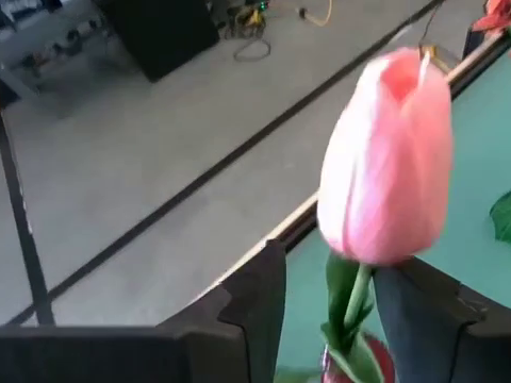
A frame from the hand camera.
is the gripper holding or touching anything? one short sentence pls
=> It looks to have an artificial flower's green stem and leaves between its fingers, though it's unclear if they're gripped.
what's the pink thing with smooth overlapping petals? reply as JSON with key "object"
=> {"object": "tulip"}
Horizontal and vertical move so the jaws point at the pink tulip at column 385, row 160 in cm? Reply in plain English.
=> 0.9 centimetres right and 3.7 centimetres up to line up with the pink tulip at column 385, row 160.
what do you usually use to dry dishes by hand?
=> A dish towel
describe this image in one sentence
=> A wrist camera view of a pink tulip between dark gripper fingers over a green tabletop, with a grey floor marked by black lines and some cables in the background.
